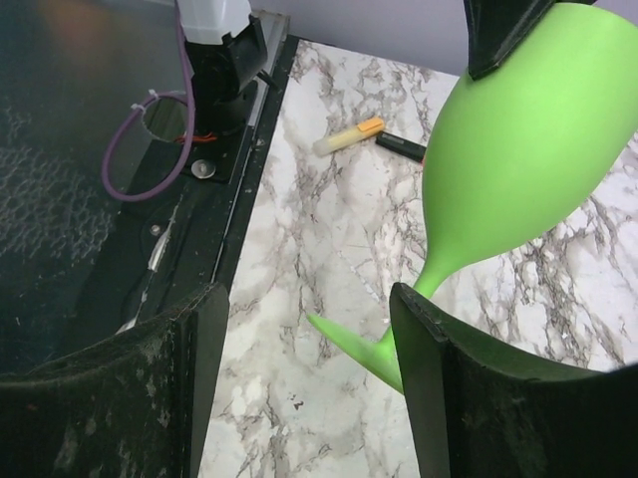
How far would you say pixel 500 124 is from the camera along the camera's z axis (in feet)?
0.506

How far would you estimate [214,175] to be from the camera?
0.495 metres

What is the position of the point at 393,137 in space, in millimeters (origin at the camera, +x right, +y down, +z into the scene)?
(104, -152, 571)

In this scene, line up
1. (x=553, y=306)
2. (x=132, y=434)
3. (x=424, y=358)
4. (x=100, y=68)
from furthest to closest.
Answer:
(x=100, y=68), (x=553, y=306), (x=424, y=358), (x=132, y=434)

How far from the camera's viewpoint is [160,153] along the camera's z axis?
504 millimetres

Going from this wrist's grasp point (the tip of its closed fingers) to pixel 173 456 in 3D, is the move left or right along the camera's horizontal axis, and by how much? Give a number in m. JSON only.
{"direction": "left", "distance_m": 0.031}

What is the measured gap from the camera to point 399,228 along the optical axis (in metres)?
0.508

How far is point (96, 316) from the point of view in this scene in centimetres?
39.1

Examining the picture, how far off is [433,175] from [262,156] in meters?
0.392

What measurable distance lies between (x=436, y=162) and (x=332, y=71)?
1.768 ft

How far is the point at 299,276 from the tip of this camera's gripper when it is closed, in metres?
0.303

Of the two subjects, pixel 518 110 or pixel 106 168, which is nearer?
pixel 518 110

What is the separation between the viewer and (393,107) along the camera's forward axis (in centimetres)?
62.8

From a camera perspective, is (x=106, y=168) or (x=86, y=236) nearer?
(x=86, y=236)

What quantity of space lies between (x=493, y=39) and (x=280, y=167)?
0.387m

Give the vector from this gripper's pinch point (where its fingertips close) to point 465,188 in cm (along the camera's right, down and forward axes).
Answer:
(6.5, -4.1, 1.1)

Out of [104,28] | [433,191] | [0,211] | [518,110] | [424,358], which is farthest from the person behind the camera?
[104,28]

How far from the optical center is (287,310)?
429 mm

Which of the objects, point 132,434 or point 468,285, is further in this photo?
point 468,285

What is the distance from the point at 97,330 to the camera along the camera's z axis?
1.260 ft

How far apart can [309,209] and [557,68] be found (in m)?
0.367

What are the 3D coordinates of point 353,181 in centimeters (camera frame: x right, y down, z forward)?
(4.3, -8.2, 53.5)

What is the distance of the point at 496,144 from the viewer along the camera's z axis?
154 mm

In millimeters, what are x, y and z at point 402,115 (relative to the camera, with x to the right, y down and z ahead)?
(128, -202, 621)

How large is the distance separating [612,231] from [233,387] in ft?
1.867

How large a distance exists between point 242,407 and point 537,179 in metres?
0.328

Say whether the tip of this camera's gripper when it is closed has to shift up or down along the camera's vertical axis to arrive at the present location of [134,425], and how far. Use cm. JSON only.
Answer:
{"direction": "down", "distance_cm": 1.7}
